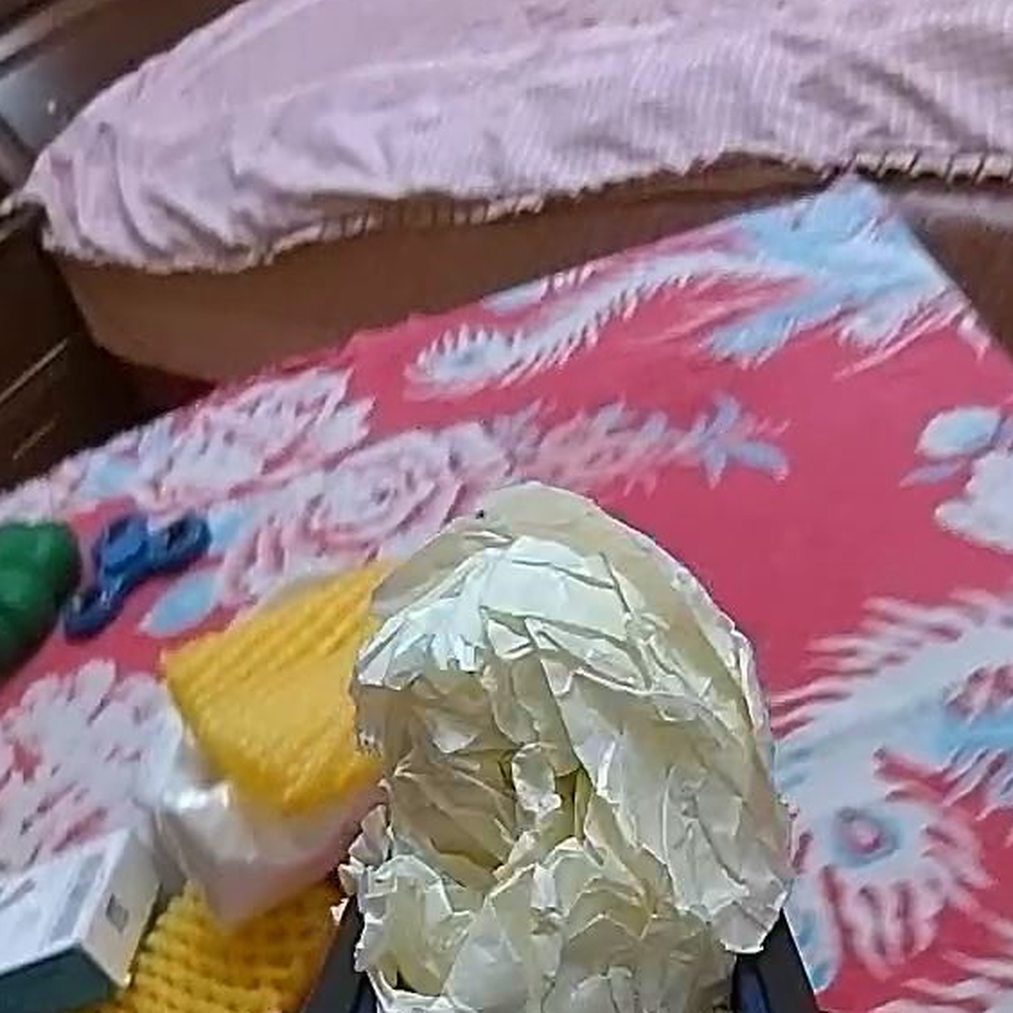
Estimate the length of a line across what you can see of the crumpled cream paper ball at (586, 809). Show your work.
True size: about 4.3 cm
Opposite edges: (349, 861), (771, 770)
Apparent size = sqrt((771 - 349)^2 + (861 - 770)^2) = 432 px
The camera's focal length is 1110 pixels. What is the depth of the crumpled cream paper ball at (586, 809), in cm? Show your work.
Depth = focal length * true size / apparent size = 1110 * 4.3 / 432 = 11.0 cm
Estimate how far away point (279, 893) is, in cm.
25.2
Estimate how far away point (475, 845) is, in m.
0.10
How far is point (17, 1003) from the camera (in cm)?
25.7
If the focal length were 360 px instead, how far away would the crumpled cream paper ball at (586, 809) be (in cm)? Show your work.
Depth = focal length * true size / apparent size = 360 * 4.3 / 432 = 3.6 cm
